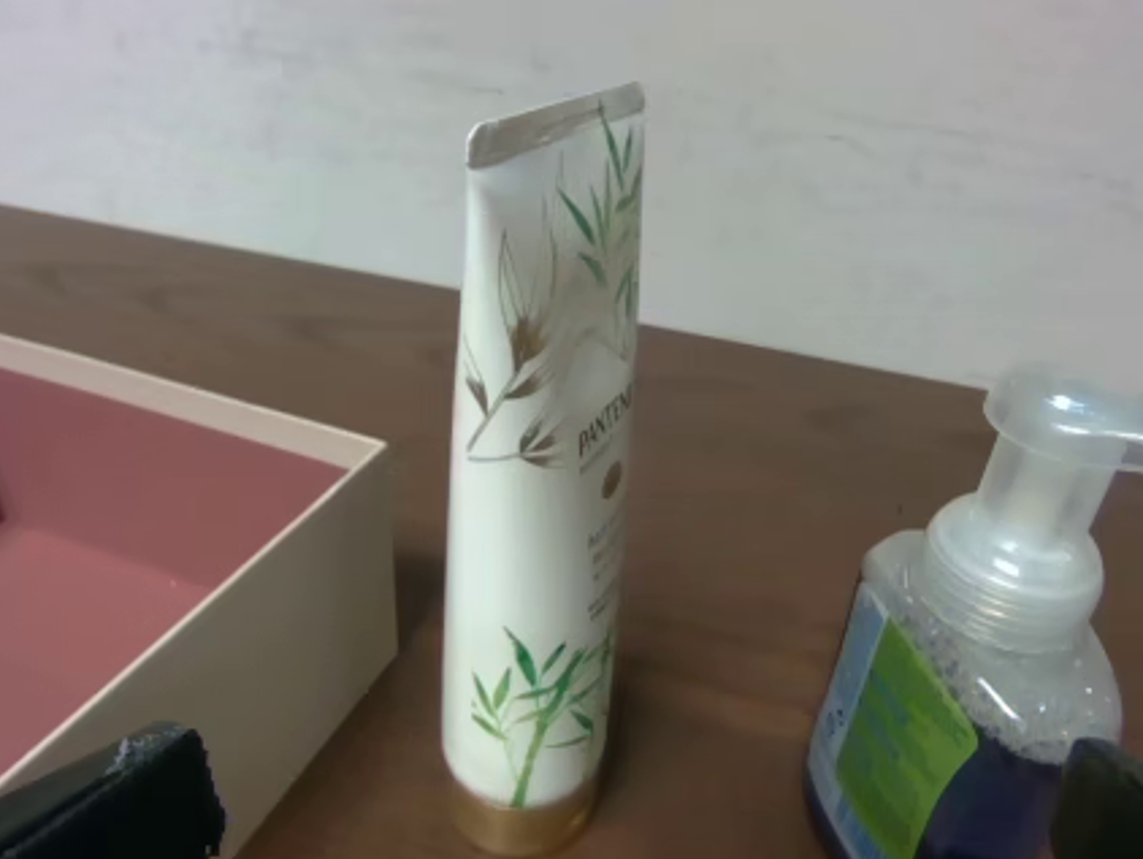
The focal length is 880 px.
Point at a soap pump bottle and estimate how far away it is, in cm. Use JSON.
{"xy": [973, 681], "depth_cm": 20.4}
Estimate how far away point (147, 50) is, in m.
0.596
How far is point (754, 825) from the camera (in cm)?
28.1
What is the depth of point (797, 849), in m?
0.275
